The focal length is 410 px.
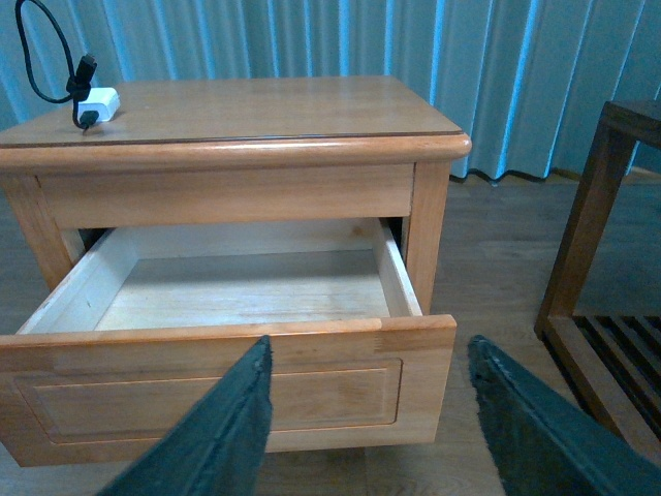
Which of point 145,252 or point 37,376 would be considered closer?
point 37,376

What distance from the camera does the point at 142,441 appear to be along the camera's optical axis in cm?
34.8

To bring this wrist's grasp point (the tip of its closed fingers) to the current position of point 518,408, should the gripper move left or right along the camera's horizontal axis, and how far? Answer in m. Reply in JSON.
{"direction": "right", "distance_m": 0.027}

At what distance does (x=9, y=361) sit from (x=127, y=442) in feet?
0.379

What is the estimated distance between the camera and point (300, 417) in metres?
0.344

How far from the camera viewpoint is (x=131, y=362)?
300mm

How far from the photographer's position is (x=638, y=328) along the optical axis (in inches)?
31.54

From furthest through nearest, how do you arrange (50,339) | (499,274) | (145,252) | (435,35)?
(435,35), (499,274), (145,252), (50,339)

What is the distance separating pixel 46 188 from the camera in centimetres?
40.4

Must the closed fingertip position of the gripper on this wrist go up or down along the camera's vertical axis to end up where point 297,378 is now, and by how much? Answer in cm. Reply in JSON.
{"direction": "down", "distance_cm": 7.5}

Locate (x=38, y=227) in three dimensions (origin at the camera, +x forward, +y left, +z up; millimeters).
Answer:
(424, 305, 26)

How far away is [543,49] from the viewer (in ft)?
4.531

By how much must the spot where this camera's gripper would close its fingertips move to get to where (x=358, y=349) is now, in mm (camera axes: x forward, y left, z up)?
(206, -12, -49)

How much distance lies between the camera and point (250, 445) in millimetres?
81

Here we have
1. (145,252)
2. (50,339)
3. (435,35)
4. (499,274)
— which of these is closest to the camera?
(50,339)

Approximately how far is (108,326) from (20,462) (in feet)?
0.477

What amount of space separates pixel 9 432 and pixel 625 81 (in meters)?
1.836

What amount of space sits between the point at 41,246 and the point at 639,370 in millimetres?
935

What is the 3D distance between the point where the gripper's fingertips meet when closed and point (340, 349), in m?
0.210

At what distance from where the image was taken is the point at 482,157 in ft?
5.319

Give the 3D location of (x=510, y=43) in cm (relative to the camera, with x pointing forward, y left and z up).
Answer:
(137.6, -60.5, 70.7)

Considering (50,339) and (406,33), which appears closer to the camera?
(50,339)

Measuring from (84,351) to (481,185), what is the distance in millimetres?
1536

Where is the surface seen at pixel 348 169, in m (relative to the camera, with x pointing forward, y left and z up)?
(0.410, -0.017, 0.083)

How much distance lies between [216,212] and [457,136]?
0.252 m

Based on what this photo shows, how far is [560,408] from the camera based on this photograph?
72 millimetres

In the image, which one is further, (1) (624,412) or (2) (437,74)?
(2) (437,74)
